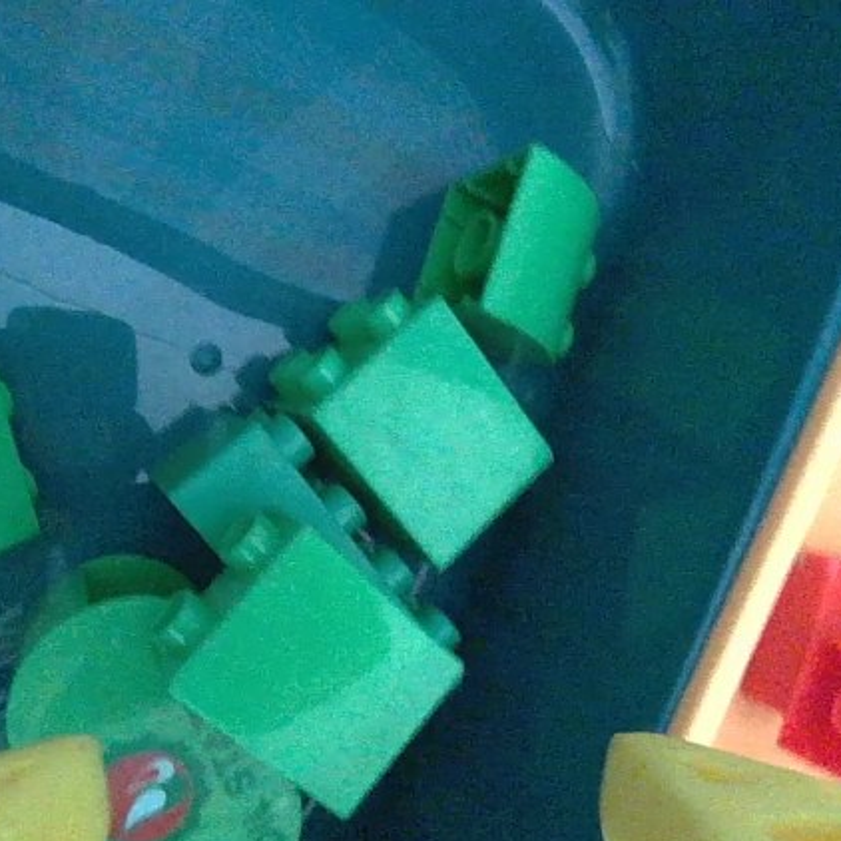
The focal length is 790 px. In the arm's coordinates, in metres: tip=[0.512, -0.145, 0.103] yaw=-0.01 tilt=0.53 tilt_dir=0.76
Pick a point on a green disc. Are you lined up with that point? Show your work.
Green disc: pixel (130, 798)
Where the gripper would land: (281, 697)
Offset right in the picture ~ -0.021 m
Offset up in the picture ~ -0.020 m
Picture right, in the arm's axes = (cos(yaw), sin(yaw)) = (cos(-0.01), sin(-0.01)) = (1.000, -0.010)
Picture up, in the arm's axes = (-sin(yaw), cos(yaw)) = (0.010, 1.000)
Move = offset right * picture right + offset up * picture up = -0.021 * (1.000, -0.010) + (-0.020) * (0.010, 1.000) = (-0.021, -0.020) m
Target = tip + move = (0.512, -0.145) + (-0.021, -0.020) = (0.491, -0.165) m
Distance to move = sqrt((-0.021)**2 + (-0.020)**2) = 0.029 m
Lined up (within 0.02 m)? 0.029 >= 0.02, so no
